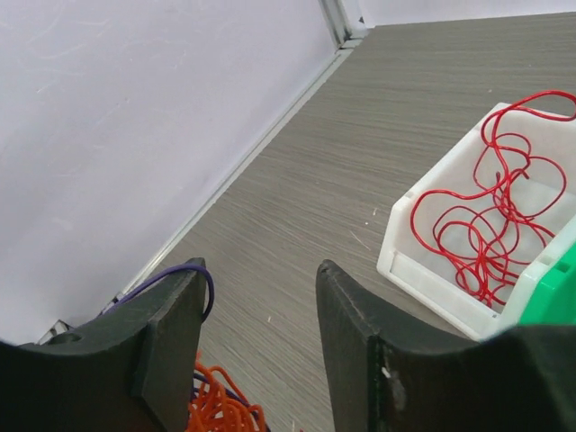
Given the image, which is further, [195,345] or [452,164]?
[452,164]

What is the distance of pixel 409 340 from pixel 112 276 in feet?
2.036

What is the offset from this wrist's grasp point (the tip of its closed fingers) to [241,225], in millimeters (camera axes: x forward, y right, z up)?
(379, -52, 7)

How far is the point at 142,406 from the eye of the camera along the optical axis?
0.072 metres

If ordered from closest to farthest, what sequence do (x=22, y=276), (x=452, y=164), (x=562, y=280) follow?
(x=562, y=280) → (x=452, y=164) → (x=22, y=276)

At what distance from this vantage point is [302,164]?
55.4 cm

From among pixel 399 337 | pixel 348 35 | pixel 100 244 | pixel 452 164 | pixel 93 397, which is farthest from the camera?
pixel 348 35

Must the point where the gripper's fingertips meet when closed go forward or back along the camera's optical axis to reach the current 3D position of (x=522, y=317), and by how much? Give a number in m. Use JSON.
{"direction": "forward", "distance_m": 0.111}

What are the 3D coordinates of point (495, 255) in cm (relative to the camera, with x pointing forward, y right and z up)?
(35.0, 18.2, -3.4)

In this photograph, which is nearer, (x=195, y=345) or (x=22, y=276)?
(x=195, y=345)

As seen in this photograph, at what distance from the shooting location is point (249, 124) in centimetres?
71.1

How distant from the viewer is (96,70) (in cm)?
51.3

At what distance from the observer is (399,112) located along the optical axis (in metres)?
0.535

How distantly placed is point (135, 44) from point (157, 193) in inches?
8.81

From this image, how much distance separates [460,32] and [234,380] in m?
0.574

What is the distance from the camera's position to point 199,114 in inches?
25.02

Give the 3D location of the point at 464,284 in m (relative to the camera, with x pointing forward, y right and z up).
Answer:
(0.339, 0.151, -0.059)

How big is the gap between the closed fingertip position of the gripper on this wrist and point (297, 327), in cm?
26.1

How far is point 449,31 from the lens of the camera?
607 mm

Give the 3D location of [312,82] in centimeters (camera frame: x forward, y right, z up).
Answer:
(72.4, 4.5, 24.6)

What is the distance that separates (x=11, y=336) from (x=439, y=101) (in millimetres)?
674

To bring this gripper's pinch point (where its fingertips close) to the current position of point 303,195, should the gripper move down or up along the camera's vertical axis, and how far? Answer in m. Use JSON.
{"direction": "up", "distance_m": 0.046}

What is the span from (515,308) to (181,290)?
0.789 feet

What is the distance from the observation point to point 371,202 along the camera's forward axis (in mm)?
456

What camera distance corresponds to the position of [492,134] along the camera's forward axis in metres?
0.334

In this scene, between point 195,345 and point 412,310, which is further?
point 412,310

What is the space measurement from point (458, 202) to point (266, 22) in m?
0.489
